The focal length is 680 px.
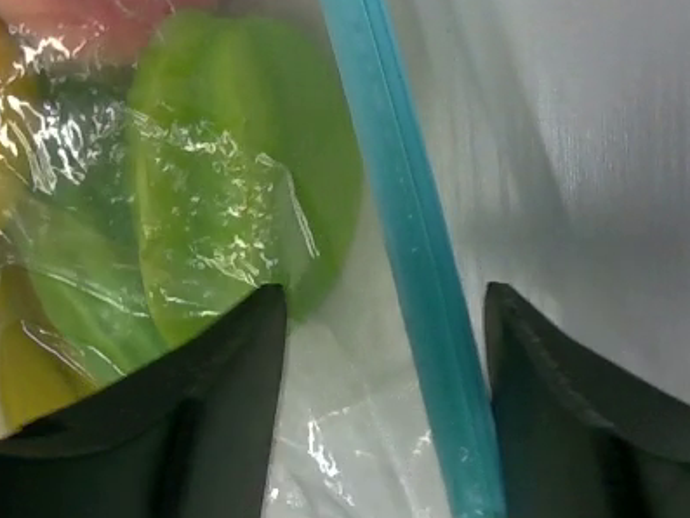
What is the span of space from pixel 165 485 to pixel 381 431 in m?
0.124

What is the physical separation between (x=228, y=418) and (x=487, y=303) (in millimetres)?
70

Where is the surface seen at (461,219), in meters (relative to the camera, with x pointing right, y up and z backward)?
(0.028, 0.009, -0.161)

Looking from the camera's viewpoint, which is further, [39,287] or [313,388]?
[313,388]

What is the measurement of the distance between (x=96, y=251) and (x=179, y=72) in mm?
51

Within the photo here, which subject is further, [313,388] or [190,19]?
[313,388]

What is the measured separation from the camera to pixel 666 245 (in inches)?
5.15

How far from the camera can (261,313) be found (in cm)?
12.5

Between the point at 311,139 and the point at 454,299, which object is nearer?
the point at 454,299

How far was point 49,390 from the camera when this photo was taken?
190 mm

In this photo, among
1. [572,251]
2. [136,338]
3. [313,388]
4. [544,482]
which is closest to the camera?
[544,482]

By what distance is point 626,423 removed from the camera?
7.9cm

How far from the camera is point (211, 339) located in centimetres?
11.0

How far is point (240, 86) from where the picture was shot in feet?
0.486

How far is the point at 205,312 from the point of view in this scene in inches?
6.47

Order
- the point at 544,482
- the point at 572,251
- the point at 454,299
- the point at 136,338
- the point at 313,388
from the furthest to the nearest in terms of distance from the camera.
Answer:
the point at 313,388 > the point at 136,338 > the point at 572,251 > the point at 454,299 > the point at 544,482

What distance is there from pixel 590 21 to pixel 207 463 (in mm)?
107

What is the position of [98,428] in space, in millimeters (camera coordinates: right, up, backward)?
(-26, -18, -74)

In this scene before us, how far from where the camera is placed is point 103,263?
6.74 inches

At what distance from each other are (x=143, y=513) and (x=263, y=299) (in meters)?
0.069

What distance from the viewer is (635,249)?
5.33 inches

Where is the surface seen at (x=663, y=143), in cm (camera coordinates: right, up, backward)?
(6.1, 2.2, -12.7)

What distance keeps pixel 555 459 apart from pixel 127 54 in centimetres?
13.0
